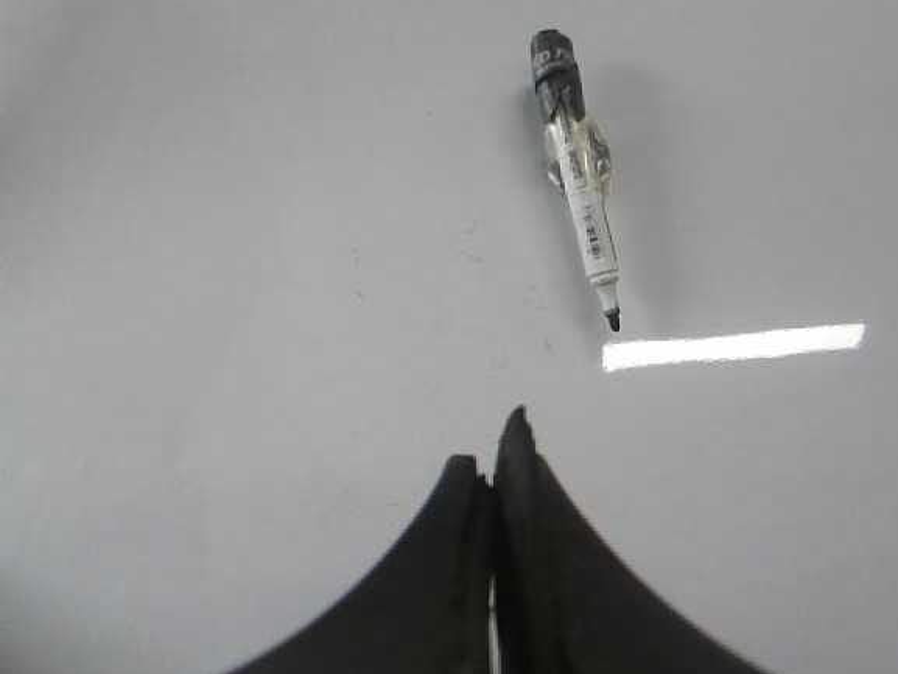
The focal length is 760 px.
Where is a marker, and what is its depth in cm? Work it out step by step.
Pixel: (579, 162)
Edge pixels: (554, 184), (610, 175)
Span in pixels = √((610 - 554)² + (184 - 175)²) = 57 px
Real span ≈ 2.6 cm
Depth = focal length · real span / span in pixels = 760 · 2.6 / 57 = 34.7 cm
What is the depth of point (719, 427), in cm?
34.3
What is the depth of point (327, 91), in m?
0.37
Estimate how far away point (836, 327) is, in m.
0.34
